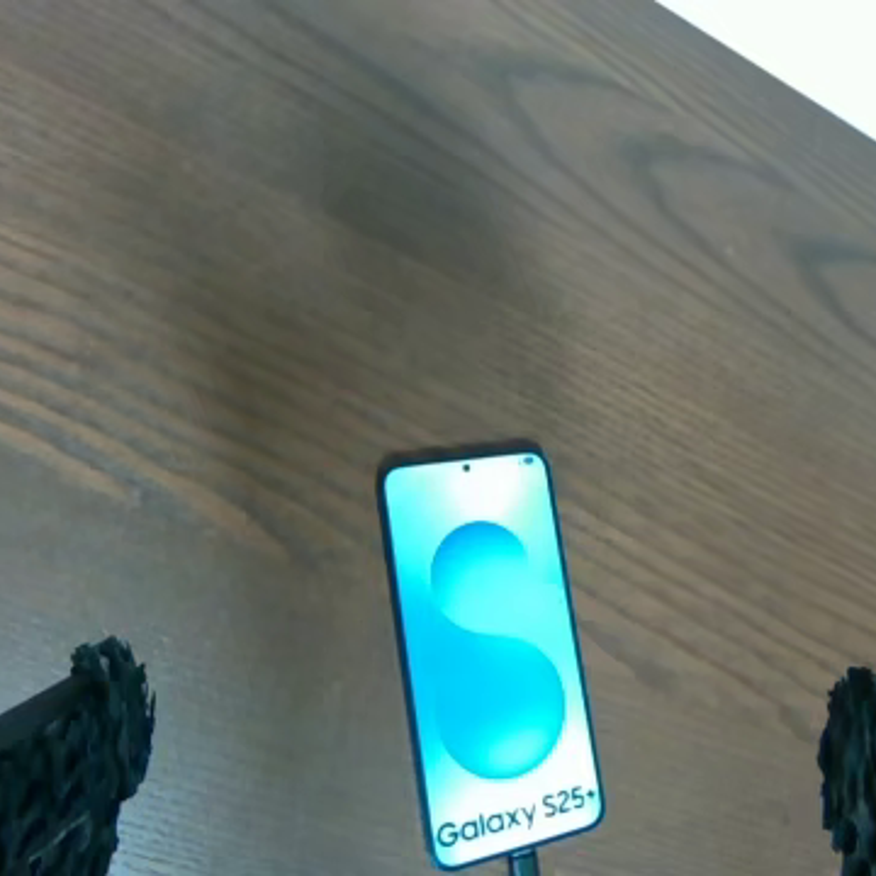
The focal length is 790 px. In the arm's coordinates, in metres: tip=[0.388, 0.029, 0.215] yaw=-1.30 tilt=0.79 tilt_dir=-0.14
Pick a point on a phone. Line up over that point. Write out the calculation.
Phone: pixel (509, 779)
Where the gripper would land: (259, 662)
Offset right in the picture ≈ 0.098 m
Offset up in the picture ≈ -0.045 m
Picture right, in the arm's axes = (cos(yaw), sin(yaw)) = (cos(-1.30), sin(-1.30)) = (0.267, -0.964)
Picture up, in the arm's axes = (-sin(yaw), cos(yaw)) = (0.964, 0.267)
Move = offset right * picture right + offset up * picture up = 0.098 * (0.267, -0.964) + (-0.045) * (0.964, 0.267) = (-0.017, -0.106) m
New position = tip + move = (0.388, 0.029) + (-0.017, -0.106) = (0.371, -0.077) m
Length of the move = sqrt((-0.017)^2 + (-0.106)^2) = 0.107 m
Already lined up (within 0.02 m)? 0.107 >= 0.02, so no
